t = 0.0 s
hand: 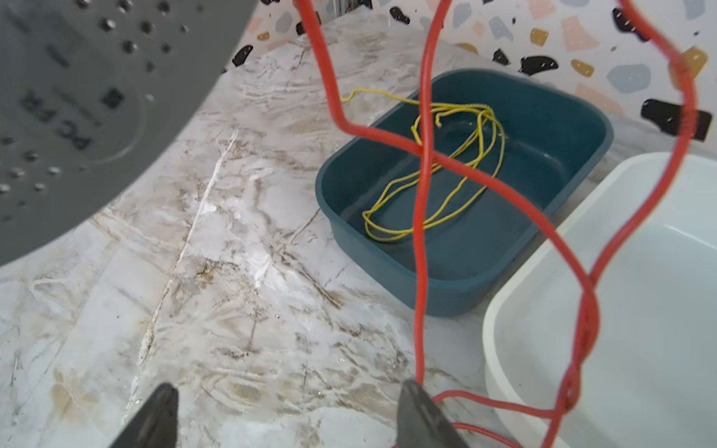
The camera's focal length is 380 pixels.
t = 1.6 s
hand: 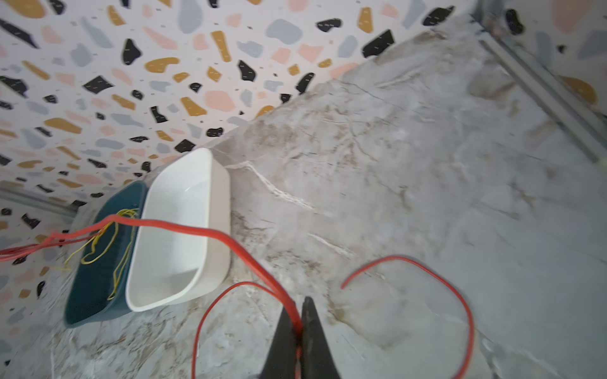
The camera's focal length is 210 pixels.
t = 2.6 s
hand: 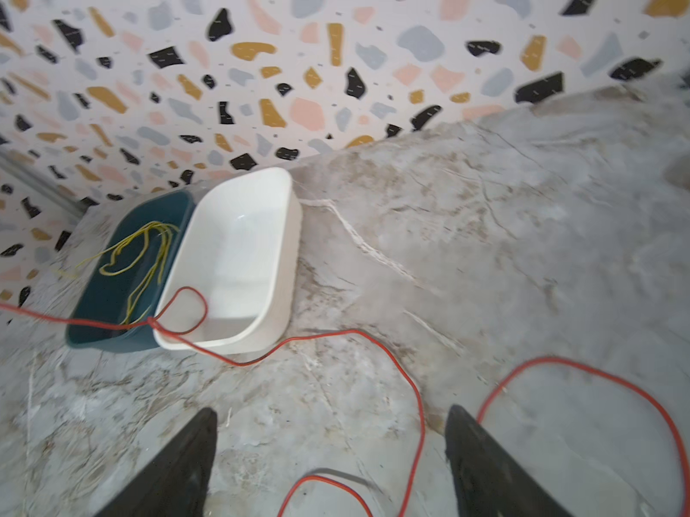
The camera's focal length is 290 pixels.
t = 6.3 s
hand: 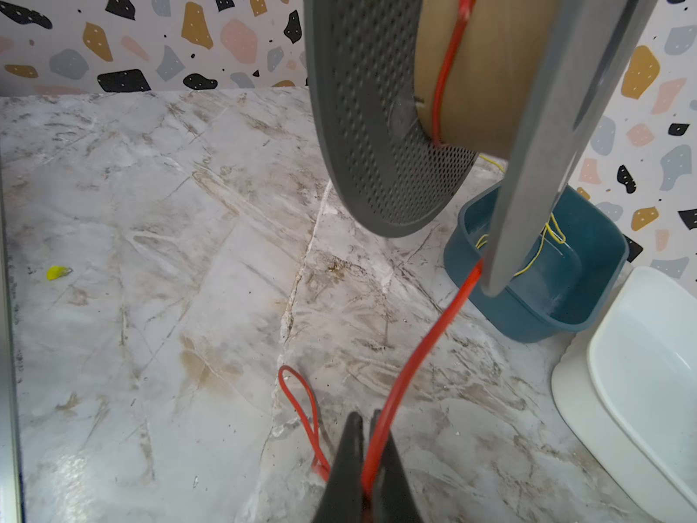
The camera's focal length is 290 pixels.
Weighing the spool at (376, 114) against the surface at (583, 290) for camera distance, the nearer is the spool at (376, 114).
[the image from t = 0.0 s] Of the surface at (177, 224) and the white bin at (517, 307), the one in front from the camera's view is the white bin at (517, 307).
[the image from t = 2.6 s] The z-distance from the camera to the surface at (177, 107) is 19.2 inches.
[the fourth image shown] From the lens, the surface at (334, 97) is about 3.9 inches away.
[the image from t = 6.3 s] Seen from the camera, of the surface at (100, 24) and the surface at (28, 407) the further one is the surface at (100, 24).
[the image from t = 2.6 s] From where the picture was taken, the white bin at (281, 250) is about 13.0 inches away.
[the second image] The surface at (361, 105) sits 14.1 inches from the camera.
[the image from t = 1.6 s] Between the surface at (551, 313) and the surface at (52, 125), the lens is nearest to the surface at (551, 313).
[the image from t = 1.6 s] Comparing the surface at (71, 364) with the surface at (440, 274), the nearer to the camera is the surface at (440, 274).
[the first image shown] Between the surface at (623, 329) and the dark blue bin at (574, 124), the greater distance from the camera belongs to the dark blue bin at (574, 124).
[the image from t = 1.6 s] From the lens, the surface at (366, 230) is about 10.6 inches away.
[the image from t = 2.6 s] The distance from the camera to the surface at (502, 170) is 14.4 inches.
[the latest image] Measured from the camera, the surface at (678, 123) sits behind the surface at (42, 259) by 4.8 inches.
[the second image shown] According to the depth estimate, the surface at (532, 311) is 7.1 inches from the camera.
